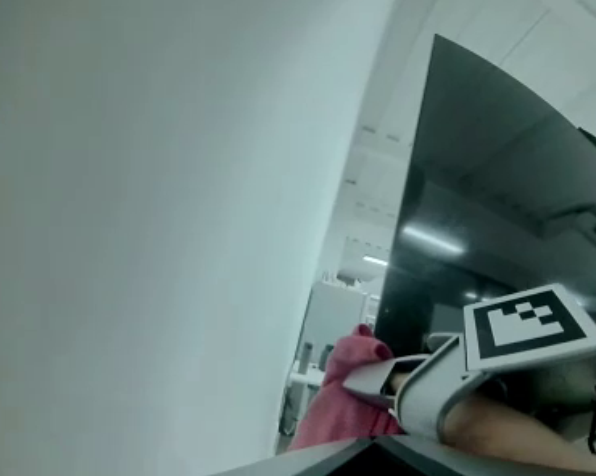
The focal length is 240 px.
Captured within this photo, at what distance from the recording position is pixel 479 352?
79mm

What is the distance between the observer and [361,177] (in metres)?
2.880

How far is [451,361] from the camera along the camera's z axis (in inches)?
3.52

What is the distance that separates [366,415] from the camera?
0.493 ft

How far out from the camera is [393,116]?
1.922m

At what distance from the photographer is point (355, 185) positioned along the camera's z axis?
10.122 ft

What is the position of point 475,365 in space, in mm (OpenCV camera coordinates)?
(73, 51, 73)

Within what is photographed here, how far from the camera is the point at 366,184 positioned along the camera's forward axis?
2.976 m

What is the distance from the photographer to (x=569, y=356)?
1.83 inches

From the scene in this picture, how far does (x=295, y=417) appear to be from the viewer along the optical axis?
1444mm

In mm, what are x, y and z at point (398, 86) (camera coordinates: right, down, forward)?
(657, -1158, 1649)
